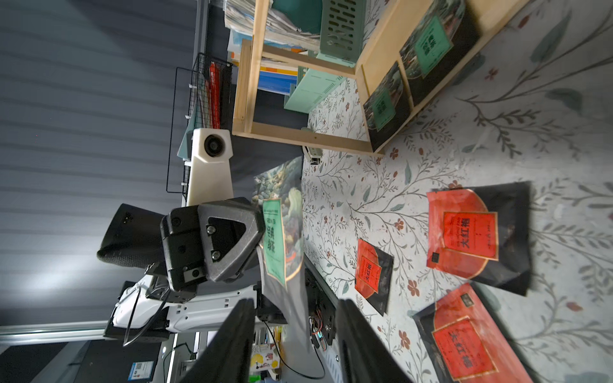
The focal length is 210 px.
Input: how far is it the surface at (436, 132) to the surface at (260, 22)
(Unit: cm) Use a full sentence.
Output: The surface at (436, 132) and the surface at (260, 22) are 21.7 cm apart.
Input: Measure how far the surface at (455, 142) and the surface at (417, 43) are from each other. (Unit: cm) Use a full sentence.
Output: Taking depth into account, the surface at (455, 142) and the surface at (417, 43) are 11.9 cm apart.
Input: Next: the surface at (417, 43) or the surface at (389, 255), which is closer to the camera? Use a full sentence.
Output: Of the surface at (417, 43) and the surface at (389, 255), the shallower in depth is the surface at (417, 43).
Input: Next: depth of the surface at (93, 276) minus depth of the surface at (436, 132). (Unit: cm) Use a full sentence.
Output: The front-to-back separation from the surface at (436, 132) back to the surface at (93, 276) is 40.7 cm.
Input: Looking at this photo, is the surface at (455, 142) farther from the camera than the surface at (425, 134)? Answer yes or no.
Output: No
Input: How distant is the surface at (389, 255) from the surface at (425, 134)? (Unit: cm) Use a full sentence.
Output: distance from the surface at (425, 134) to the surface at (389, 255) is roughly 16.0 cm
